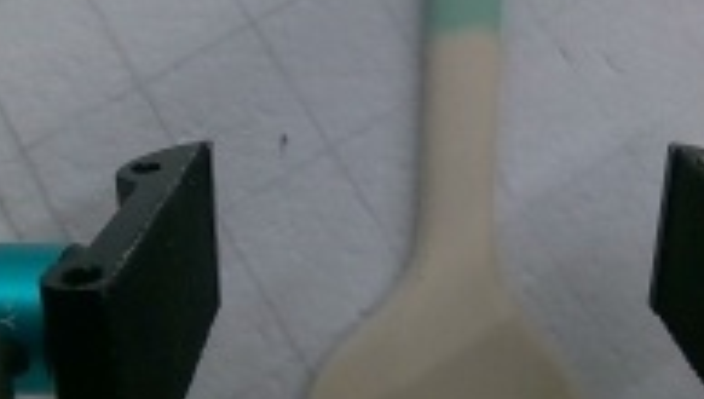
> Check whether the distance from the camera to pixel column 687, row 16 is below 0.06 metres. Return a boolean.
False
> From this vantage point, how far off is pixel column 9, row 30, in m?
0.121 metres
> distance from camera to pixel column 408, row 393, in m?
0.112 metres
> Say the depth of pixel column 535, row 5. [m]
0.125 metres
